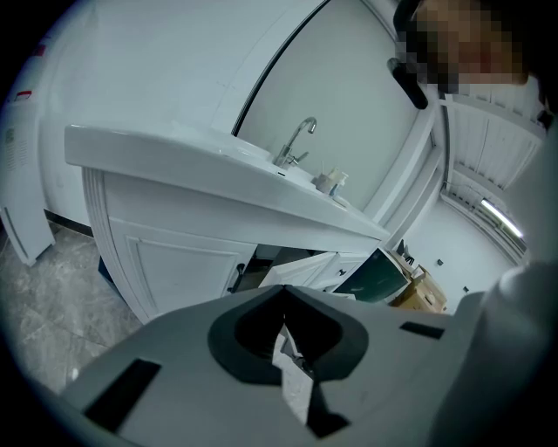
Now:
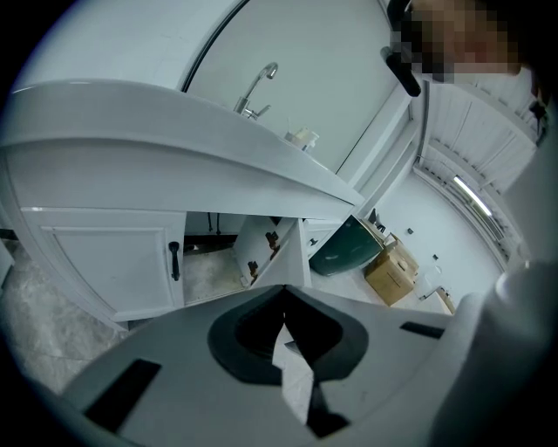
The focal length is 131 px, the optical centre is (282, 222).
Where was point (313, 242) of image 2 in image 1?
[342, 272]
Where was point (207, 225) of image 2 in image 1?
hidden
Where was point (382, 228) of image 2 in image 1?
[411, 260]
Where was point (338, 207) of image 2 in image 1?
[365, 242]
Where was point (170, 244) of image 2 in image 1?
[238, 265]
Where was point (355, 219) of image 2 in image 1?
[381, 252]
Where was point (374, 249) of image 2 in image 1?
[400, 281]
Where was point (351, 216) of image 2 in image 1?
[378, 249]
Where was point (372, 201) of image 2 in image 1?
[400, 232]
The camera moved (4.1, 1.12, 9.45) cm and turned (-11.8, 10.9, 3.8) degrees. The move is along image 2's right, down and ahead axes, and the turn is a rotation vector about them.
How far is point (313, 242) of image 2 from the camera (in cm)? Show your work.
Match in image 1: (342, 272)
Lens distortion: small
Corrected for the turn = (342, 272) rotated by (11.8, -10.9, -3.8) degrees = (314, 238)
Parallax in y = 238 - 242 = -4 px, too small to triangulate
Depth: about 51.3 cm
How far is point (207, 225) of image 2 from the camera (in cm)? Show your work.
Match in image 1: hidden, so can't triangulate
Depth: about 66.9 cm
